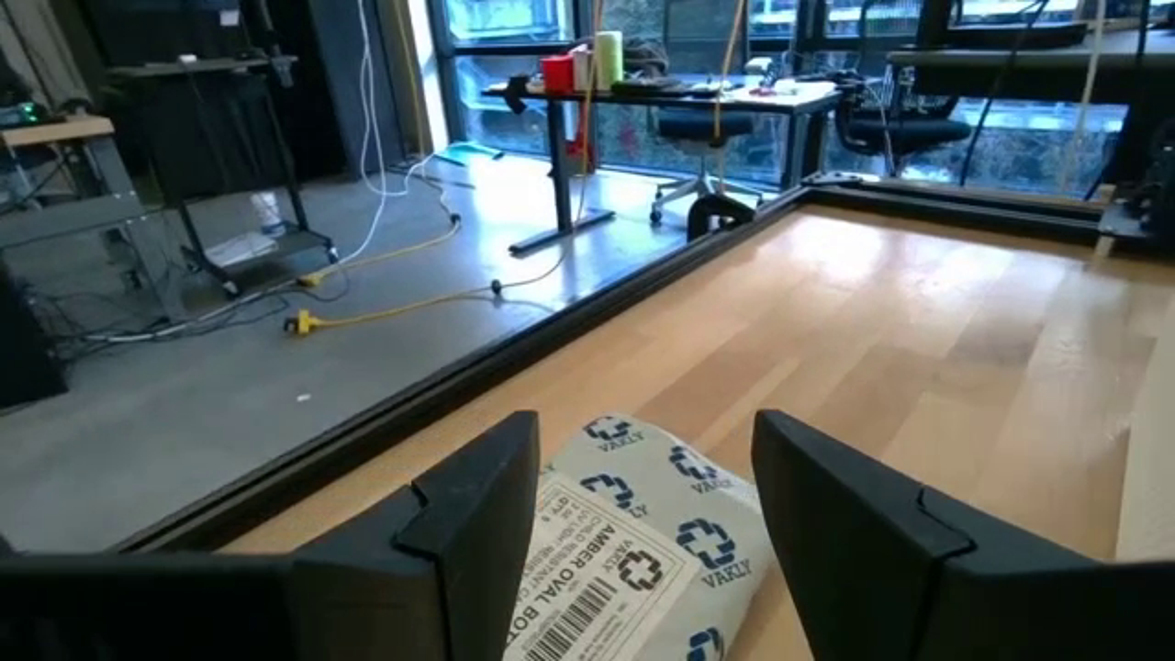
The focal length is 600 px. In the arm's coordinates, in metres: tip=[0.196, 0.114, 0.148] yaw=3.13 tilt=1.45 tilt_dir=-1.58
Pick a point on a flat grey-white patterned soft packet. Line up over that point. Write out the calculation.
Flat grey-white patterned soft packet: pixel (634, 553)
Where the gripper would land: below the image
Error right in the image: about 0.003 m
Error up in the image: about 0.089 m
Image right, in the arm's axes = (cos(yaw), sin(yaw)) = (cos(3.13), sin(3.13)) = (-1.000, 0.012)
Image up, in the arm's axes = (-sin(yaw), cos(yaw)) = (-0.012, -1.000)
Move = error right * image right + error up * image up = 0.003 * (-1.000, 0.012) + 0.089 * (-0.012, -1.000) = (-0.004, -0.089) m
New position = tip + move = (0.196, 0.114) + (-0.004, -0.089) = (0.192, 0.025) m
Distance to move = sqrt((-0.004)^2 + (-0.089)^2) = 0.089 m
Lined up to begin with (within 0.02 m)? 0.089 >= 0.02, so no
